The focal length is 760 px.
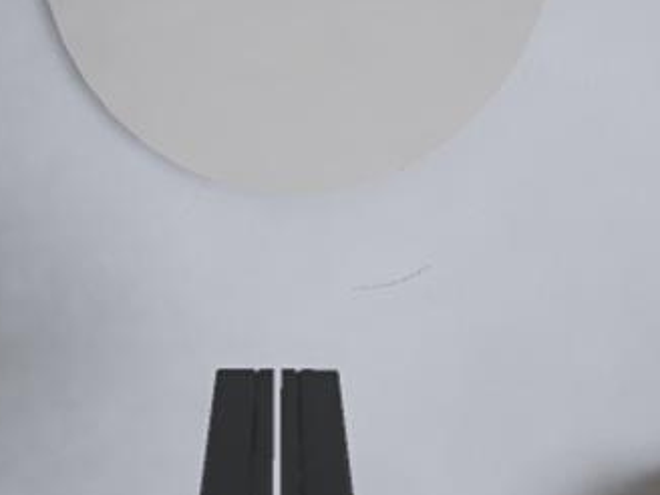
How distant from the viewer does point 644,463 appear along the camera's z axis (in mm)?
170

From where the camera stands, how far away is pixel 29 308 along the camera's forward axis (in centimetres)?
15.6

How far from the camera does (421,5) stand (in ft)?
0.452

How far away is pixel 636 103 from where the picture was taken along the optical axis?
148 millimetres

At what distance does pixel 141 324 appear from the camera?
15.8 centimetres

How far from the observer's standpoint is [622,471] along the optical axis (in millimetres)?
170

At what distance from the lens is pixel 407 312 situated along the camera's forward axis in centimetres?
15.9
